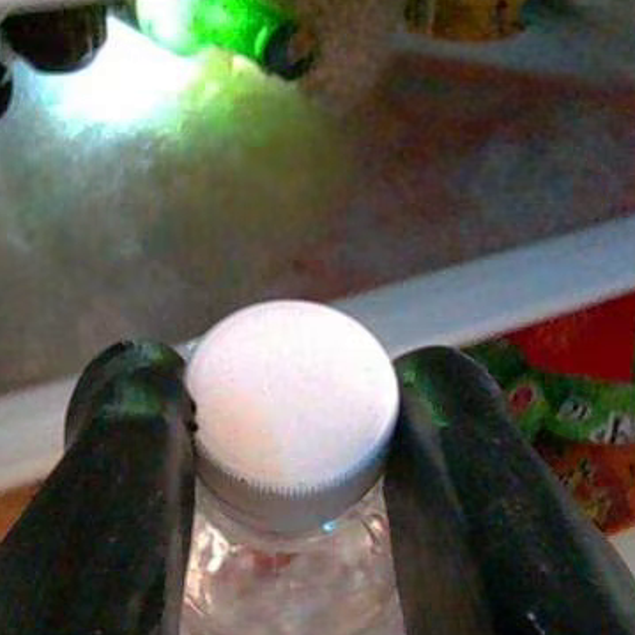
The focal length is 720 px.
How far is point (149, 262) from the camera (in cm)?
31.4
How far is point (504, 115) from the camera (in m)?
0.399
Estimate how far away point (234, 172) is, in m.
0.361
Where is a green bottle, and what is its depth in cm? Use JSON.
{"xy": [220, 9], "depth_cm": 41.1}
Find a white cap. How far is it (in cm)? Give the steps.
Pixel: (290, 381)
Opposite edges: (279, 300), (313, 528)
Span in pixels = √((313 - 279)² + (528 - 300)²) = 231 px
True span ≈ 3.0 cm
Depth = focal length · true span / span in pixels = 720 · 3.0 / 231 = 9.4 cm
